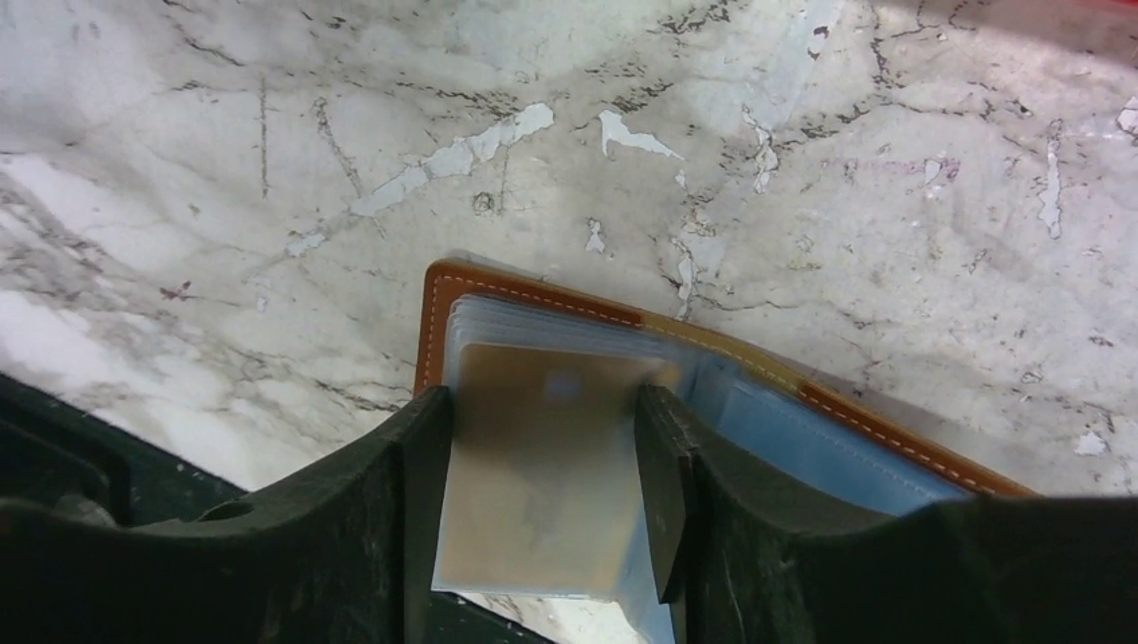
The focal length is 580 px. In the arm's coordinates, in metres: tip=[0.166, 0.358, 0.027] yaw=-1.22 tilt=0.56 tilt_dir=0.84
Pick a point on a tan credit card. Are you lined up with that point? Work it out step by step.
Tan credit card: pixel (542, 479)
Where the gripper would land: (546, 397)
Gap right in the image ≈ -0.002 m
Gap up in the image ≈ -0.026 m
Image right, in the arm's axes = (cos(yaw), sin(yaw)) = (cos(-1.22), sin(-1.22)) = (0.344, -0.939)
Image up, in the arm's axes = (-sin(yaw), cos(yaw)) = (0.939, 0.344)
Move = gap right × image right + gap up × image up = -0.002 × (0.344, -0.939) + (-0.026) × (0.939, 0.344) = (-0.025, -0.007) m
New position = tip + move = (0.166, 0.358) + (-0.025, -0.007) = (0.141, 0.351) m
Length of the move = √((-0.025)² + (-0.007)²) = 0.026 m
Lined up (within 0.02 m)? 0.026 ≥ 0.02, so no
